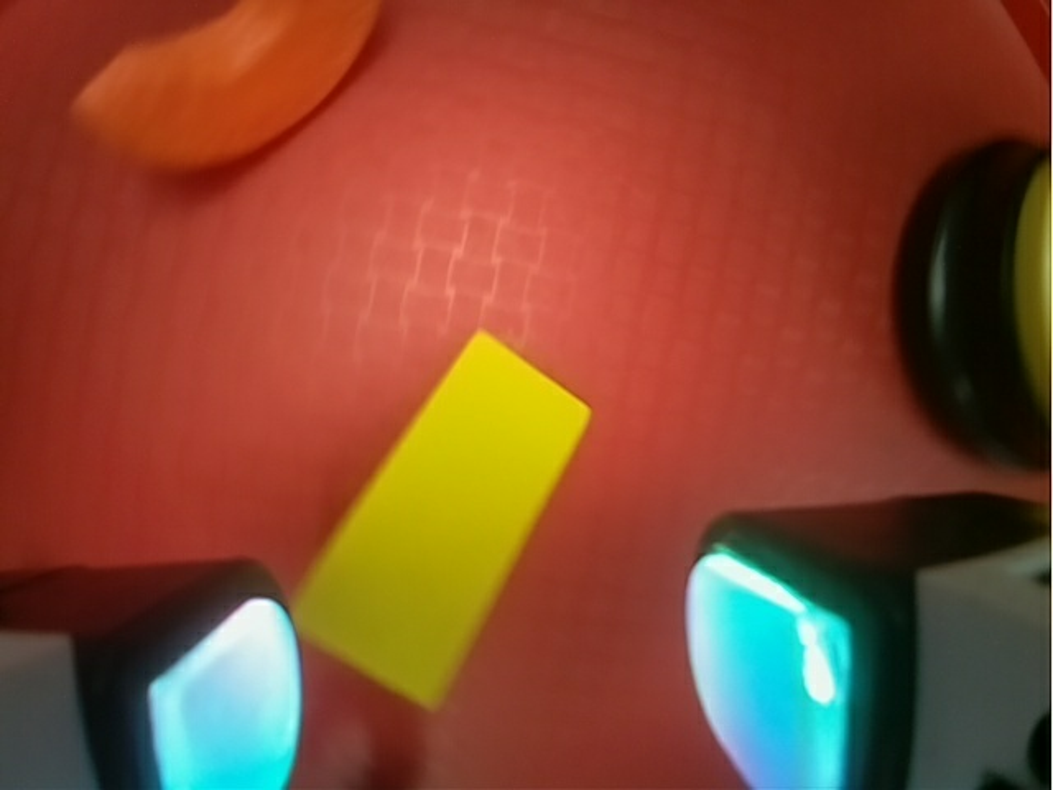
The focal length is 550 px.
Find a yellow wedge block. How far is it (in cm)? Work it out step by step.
Location: (400, 591)
Edges: (375, 477), (517, 554)
Size in the image = √((517 - 375)² + (554 - 477)²) = 162 px
Real size ≈ 3.0 cm
Depth = focal length · real size / size in the image = 550 · 3.0 / 162 = 10.2 cm
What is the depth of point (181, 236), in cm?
10.9
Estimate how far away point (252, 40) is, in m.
0.090
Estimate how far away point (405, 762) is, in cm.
12.2
